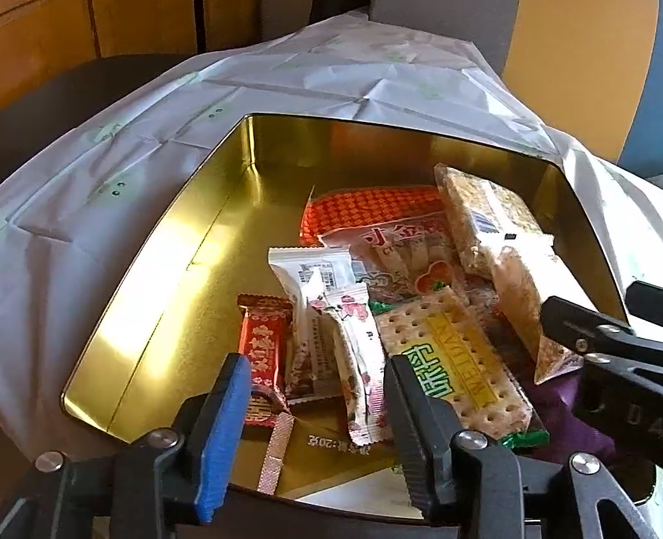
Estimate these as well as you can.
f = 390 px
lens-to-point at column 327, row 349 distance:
19 cm
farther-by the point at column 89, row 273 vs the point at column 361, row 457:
8 cm
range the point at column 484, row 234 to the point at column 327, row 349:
11 cm
